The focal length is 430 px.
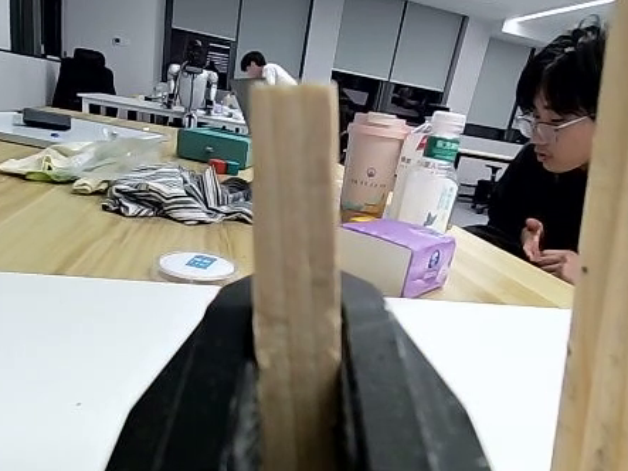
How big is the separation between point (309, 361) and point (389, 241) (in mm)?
413

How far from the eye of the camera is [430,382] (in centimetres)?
6.1

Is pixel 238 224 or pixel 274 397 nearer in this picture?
pixel 274 397

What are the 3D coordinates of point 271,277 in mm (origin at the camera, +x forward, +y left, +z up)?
(63, 6, -6)

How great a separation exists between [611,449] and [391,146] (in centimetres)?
55.9

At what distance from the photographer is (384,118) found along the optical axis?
62.8 cm

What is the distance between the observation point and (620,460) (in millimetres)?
100

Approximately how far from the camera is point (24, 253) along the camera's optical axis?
411 mm

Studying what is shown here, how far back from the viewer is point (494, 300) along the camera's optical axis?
1.768ft

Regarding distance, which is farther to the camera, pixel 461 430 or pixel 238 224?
pixel 238 224

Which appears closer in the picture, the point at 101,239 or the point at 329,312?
the point at 329,312

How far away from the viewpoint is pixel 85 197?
2.055 feet

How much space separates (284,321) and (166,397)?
0.065ft

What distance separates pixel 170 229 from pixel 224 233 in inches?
2.90

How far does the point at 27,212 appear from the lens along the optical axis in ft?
1.711

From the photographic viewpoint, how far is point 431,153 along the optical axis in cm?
56.1

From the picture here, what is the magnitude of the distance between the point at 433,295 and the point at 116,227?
1.304 feet

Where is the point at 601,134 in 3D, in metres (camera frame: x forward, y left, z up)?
(0.097, -0.062, 0.022)

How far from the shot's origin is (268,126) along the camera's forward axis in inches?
2.40

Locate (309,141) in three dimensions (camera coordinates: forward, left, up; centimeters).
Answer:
(6.2, 0.1, 1.3)
